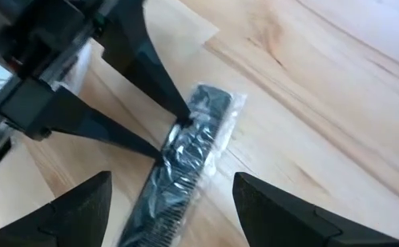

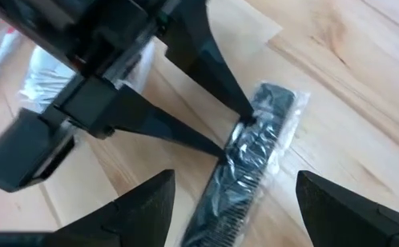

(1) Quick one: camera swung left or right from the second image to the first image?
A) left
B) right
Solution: B
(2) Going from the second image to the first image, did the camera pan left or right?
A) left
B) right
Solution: B
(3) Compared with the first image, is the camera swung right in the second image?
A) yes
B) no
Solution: B
